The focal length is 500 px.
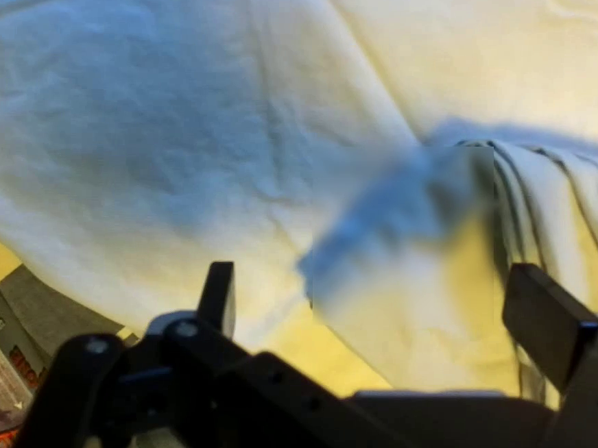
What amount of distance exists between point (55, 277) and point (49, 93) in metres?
0.07

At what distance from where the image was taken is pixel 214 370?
93 millimetres

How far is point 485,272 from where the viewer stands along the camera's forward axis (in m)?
0.19

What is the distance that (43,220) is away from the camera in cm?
19.2

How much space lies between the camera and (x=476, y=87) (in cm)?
19.2

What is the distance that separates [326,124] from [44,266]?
0.13 m

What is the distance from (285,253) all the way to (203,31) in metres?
0.09

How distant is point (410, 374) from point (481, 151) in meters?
0.09

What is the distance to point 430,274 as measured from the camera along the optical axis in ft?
0.62

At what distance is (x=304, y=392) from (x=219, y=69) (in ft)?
0.42

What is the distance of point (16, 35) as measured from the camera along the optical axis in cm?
17.3

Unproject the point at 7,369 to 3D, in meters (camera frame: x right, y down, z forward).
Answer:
(-0.151, 0.076, 0.252)

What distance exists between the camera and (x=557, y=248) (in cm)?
17.7

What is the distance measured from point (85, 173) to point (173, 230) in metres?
0.04

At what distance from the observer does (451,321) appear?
0.650ft

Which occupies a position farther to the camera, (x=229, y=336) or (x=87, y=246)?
(x=87, y=246)

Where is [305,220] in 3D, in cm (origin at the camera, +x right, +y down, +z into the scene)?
(0.2, -0.1, 19.6)

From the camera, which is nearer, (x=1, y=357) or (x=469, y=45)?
(x=469, y=45)

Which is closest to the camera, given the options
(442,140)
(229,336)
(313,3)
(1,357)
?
(229,336)

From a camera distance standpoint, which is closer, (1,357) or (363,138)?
(363,138)

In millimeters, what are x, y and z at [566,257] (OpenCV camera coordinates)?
(91, 11, 178)

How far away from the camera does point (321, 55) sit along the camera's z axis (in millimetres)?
179

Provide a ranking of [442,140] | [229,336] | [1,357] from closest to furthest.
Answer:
[229,336] → [442,140] → [1,357]
